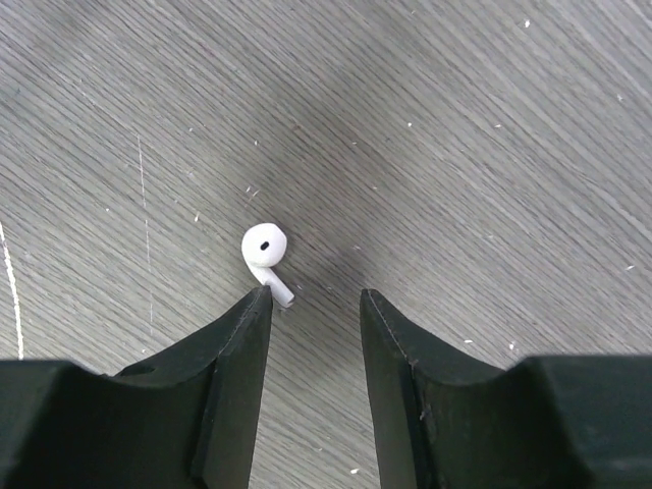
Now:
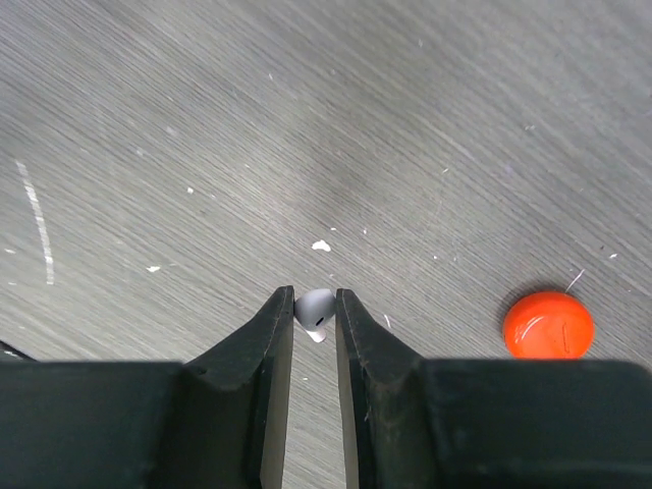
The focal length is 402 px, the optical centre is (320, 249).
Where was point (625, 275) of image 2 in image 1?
out of view
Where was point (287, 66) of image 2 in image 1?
[435, 112]
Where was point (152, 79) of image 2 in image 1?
[232, 114]
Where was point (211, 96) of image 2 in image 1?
[318, 144]
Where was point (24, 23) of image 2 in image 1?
[45, 18]
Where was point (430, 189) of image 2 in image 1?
[606, 292]
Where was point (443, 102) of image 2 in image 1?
[638, 176]
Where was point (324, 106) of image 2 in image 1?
[479, 171]
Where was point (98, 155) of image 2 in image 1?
[129, 218]
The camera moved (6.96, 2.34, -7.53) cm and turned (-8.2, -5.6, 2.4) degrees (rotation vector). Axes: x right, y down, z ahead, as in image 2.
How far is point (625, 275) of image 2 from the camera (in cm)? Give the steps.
Same point in image 1: out of view, so can't triangulate
Depth by eye ≈ 23.5 cm
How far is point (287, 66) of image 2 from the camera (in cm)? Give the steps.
Same point in image 1: (435, 112)
Lens distortion: small
Without the rotation = (435, 112) rotated by (8.2, 5.6, -2.4) degrees = (480, 32)
Parallax in x = 480 - 287 = 193 px
Pixels from centre = 480 - 320 = 160 px
Depth = (focal length · move right - pixels from centre · move ahead) / parallax = (402 · 6.96 - 160 · (-7.53)) / 193 = (2797.92 - (-1204.8)) / 193 = 4002.72 / 193 = 20.7 cm
